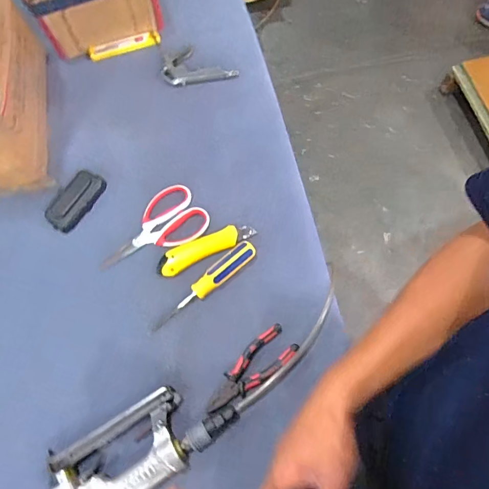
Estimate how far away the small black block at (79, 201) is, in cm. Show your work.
Opposite edges: (98, 174), (51, 225)
Real size parallel to the image plane: about 11.4 cm
Apparent size = sqrt((98 - 51)^2 + (225 - 174)^2) = 69 px
Focal length: about 380 px
Depth = focal length * real size / apparent size = 380 * 11.4 / 69 = 62.8 cm
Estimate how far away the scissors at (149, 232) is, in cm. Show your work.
Opposite edges: (101, 264), (208, 226)
Real size parallel to the image plane: about 18.1 cm
Apparent size = sqrt((208 - 101)^2 + (264 - 226)^2) = 114 px
Depth = focal length * real size / apparent size = 380 * 18.1 / 114 = 60.3 cm
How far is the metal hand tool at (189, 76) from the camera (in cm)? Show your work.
Opposite edges: (165, 81), (237, 70)
Real size parallel to the image plane: about 13.7 cm
Apparent size = sqrt((237 - 165)^2 + (81 - 70)^2) = 73 px
Depth = focal length * real size / apparent size = 380 * 13.7 / 73 = 71.3 cm
